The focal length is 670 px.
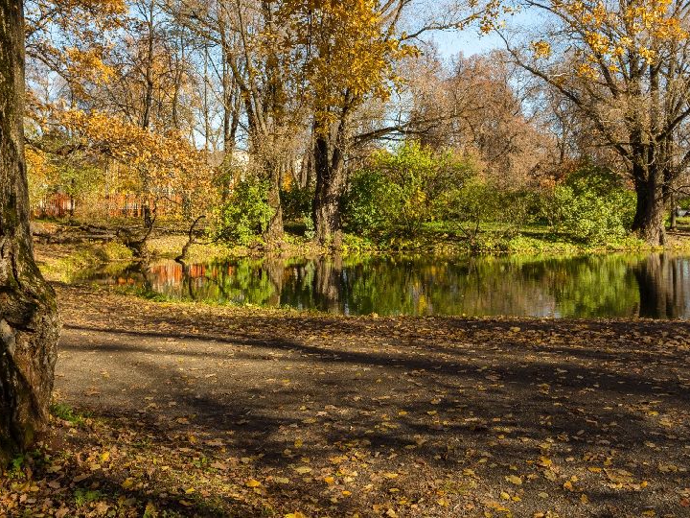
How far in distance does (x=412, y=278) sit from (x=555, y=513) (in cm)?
1638

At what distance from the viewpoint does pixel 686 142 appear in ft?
103

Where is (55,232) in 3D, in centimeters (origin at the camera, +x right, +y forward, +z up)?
(-1202, 2790, 109)

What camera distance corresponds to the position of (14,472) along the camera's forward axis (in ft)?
13.6

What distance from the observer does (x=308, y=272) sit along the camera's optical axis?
22.0 metres

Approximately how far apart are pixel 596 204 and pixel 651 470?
28.6m

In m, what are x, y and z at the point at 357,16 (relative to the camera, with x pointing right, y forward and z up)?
(0.29, 14.99, 5.43)

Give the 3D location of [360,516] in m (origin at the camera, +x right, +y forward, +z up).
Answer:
(0.10, 4.12, -1.59)

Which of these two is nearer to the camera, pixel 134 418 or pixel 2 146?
pixel 2 146

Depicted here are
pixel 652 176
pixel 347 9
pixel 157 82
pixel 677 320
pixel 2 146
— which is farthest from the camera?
pixel 157 82

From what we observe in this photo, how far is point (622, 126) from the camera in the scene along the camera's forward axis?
26950 millimetres

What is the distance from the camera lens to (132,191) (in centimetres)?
2924

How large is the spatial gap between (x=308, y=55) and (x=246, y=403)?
1439 cm

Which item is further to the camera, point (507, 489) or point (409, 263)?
point (409, 263)

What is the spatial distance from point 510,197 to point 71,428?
1103 inches

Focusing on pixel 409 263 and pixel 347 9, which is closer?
pixel 347 9

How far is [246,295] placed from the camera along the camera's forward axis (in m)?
16.9

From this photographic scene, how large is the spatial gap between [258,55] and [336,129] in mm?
5736

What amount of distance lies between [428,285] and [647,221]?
16863 millimetres

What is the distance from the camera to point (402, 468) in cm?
479

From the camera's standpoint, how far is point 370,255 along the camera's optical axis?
2877 cm

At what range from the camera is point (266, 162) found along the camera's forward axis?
2802cm

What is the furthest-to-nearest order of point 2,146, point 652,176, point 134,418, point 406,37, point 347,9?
point 652,176, point 406,37, point 347,9, point 134,418, point 2,146
